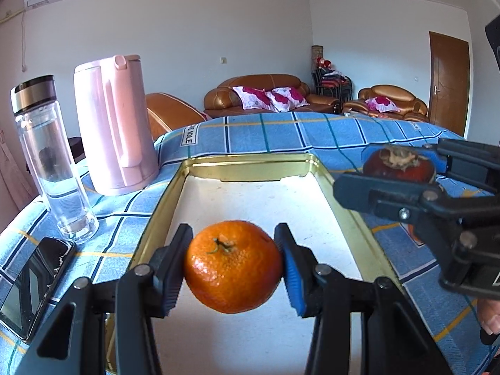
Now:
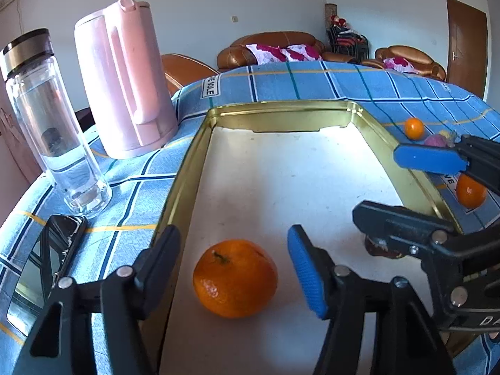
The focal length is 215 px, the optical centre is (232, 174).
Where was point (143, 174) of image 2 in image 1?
[126, 211]
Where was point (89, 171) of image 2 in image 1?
[80, 202]
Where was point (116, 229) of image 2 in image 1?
[102, 255]
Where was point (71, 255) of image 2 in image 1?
[61, 272]
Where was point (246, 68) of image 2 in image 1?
[223, 119]
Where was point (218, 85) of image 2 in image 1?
[196, 135]
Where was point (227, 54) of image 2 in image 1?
[214, 96]
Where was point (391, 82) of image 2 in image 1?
[358, 129]
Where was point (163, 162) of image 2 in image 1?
[143, 202]
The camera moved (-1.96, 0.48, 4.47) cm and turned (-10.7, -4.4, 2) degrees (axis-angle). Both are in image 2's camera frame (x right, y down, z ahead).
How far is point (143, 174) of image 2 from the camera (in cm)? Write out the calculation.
Match in image 1: (126, 211)
Lens distortion: too large to triangulate
Depth by eye ≈ 25.1 cm
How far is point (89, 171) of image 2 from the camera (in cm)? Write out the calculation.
Match in image 1: (80, 202)
Lens distortion: too large to triangulate
Depth by eye ≈ 19.9 cm
